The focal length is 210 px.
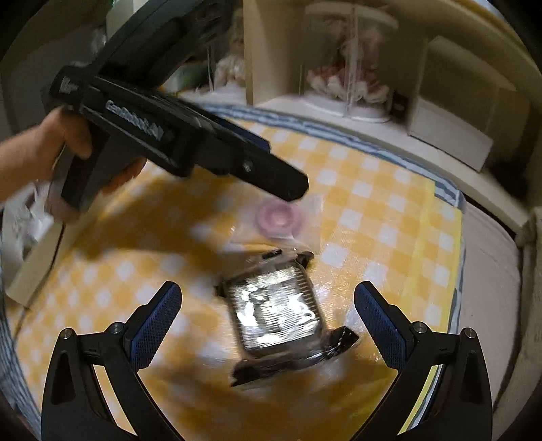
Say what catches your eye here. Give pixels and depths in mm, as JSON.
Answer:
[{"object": "dark foil packet", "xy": [276, 310], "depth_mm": 112}]

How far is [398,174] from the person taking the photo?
19.2 cm

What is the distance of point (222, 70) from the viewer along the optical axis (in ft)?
1.221

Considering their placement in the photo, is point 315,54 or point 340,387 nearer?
point 340,387

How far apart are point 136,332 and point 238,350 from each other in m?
0.084

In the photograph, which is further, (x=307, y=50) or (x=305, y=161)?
(x=307, y=50)

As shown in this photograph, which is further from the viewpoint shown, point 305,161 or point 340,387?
point 305,161

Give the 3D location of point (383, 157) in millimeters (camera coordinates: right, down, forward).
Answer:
(140, -78, 213)

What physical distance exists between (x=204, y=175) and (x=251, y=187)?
0.198 feet

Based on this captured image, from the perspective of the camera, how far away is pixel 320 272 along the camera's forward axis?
0.505 ft

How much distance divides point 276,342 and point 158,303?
65 millimetres

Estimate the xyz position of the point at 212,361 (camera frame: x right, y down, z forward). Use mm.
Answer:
(-37, 97, 119)

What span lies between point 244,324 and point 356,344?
81 millimetres

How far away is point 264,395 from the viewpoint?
10.4cm

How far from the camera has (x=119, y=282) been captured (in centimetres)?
15.8

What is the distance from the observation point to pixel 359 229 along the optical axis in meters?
0.170

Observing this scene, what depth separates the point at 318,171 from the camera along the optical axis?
8.30 inches

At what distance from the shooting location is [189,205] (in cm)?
20.4
